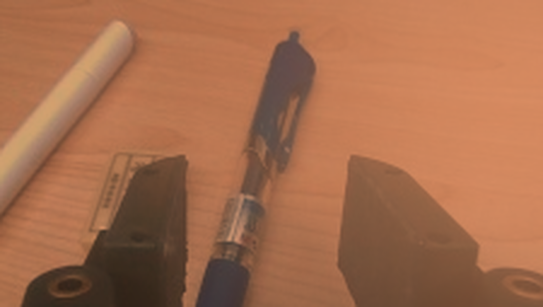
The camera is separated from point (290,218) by 15.3 centimeters.
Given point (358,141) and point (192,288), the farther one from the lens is point (358,141).
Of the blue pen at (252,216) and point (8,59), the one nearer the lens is the blue pen at (252,216).
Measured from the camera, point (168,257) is 7.4 centimeters away.
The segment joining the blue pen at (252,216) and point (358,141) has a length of 4.8 centimeters.
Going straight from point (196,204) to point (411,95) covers 8.1 centimeters.
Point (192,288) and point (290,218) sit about 3.5 centimeters from each other.
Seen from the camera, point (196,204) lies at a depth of 15.7 centimeters.
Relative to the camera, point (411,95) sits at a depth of 18.3 centimeters.
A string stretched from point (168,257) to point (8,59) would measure 16.3 centimeters.
